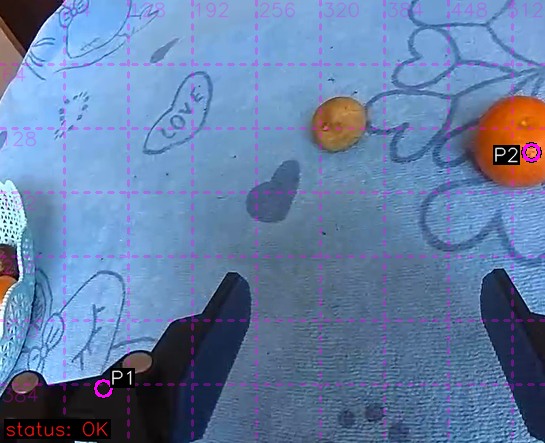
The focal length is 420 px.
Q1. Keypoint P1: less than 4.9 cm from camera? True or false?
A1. false

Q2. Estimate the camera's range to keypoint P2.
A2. Maybe 13.5 cm.

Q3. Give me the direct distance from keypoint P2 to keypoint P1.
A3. Around 15.6 cm.

